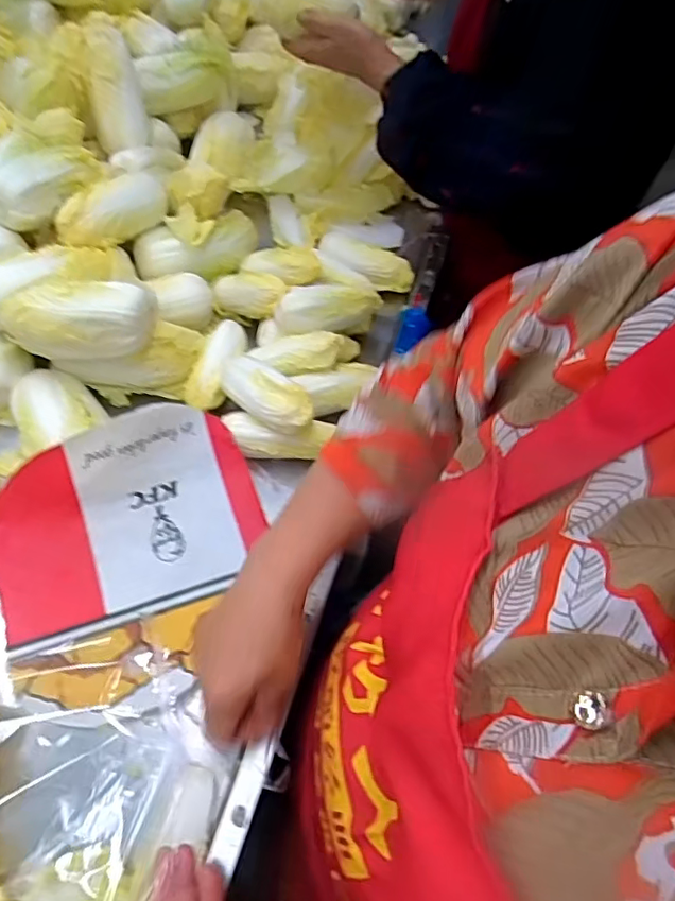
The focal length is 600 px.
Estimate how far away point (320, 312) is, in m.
0.624
